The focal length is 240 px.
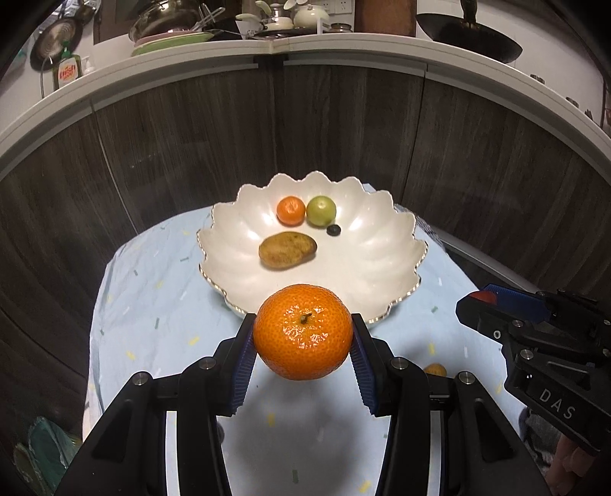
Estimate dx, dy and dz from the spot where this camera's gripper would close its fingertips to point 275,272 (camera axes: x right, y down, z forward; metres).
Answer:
(-0.036, -0.016, 0.181)

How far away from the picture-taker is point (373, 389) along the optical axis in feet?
0.228

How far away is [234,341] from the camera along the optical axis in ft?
0.301

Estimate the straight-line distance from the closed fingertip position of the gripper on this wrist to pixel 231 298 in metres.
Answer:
0.115

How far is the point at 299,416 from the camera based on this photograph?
7.50 inches

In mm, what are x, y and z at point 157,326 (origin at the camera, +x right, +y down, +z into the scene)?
(-185, 86, 251)

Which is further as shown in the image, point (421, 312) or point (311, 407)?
point (421, 312)

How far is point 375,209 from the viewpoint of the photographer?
351 millimetres

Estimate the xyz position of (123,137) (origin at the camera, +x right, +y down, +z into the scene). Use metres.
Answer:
(-0.333, -0.226, 0.296)

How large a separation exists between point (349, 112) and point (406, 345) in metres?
0.463

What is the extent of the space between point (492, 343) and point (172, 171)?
646 millimetres

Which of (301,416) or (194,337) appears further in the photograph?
(194,337)

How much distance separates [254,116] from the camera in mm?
519

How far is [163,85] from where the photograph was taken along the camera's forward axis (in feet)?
0.979

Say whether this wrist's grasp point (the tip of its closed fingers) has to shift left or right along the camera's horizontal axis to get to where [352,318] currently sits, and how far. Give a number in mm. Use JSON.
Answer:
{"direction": "right", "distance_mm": 25}

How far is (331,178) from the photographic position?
58.1 cm

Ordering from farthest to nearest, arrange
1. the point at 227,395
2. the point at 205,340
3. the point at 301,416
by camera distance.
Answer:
the point at 205,340 → the point at 301,416 → the point at 227,395

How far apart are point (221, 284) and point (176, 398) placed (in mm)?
180

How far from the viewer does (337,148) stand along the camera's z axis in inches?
20.34

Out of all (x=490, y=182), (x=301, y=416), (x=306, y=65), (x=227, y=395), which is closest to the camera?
(x=227, y=395)

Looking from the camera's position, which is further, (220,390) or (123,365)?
(123,365)

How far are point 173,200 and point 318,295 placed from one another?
491mm

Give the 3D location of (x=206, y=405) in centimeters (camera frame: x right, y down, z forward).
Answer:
(-2.8, 4.3, 5.5)

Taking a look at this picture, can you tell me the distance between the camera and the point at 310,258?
33.0 centimetres

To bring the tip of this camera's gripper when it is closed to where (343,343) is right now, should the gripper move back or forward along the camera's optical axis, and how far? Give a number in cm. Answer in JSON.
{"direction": "back", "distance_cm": 3.6}

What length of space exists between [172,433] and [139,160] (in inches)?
18.01

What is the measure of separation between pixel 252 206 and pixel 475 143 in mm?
417
